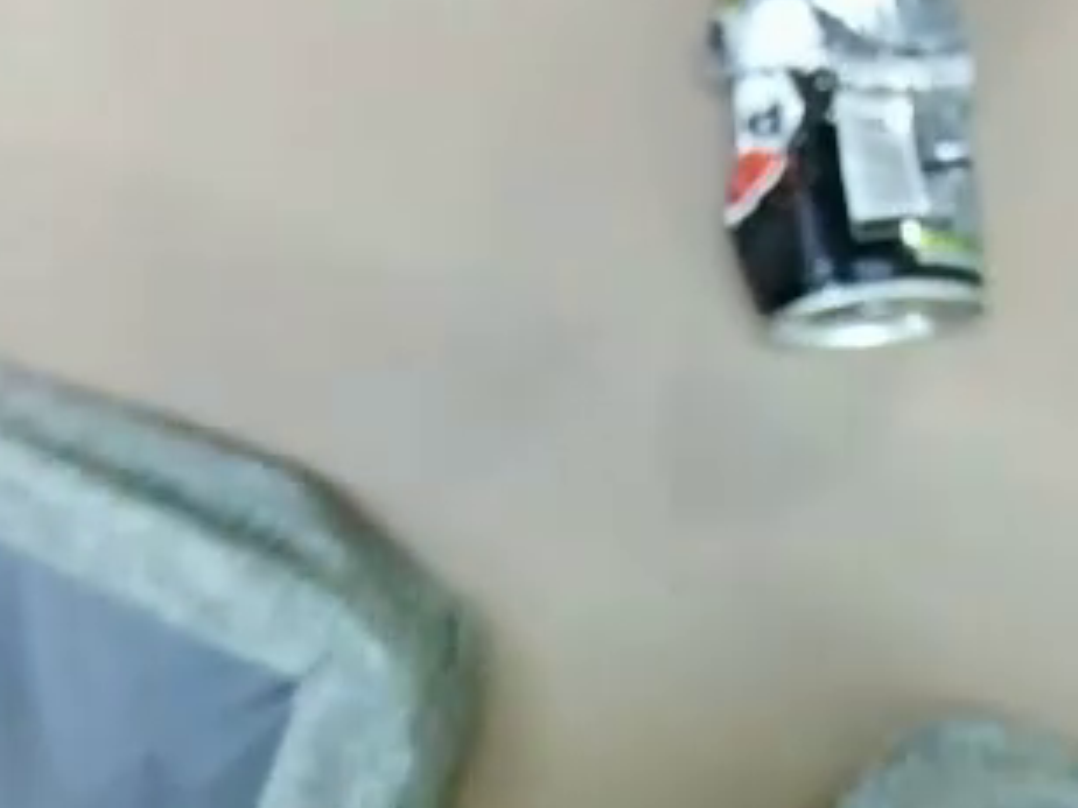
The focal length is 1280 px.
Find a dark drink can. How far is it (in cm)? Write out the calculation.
Location: (838, 92)
Edge pixels: (730, 104), (971, 86)
Span in the image = √((971 - 730)² + (104 - 86)²) = 242 px
Physical span ≈ 5.4 cm
Distance from the camera = focal length · physical span / span in the image = 1280 · 5.4 / 242 = 28.6 cm
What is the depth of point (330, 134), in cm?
30.1
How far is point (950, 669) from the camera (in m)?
0.301
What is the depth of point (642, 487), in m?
0.301
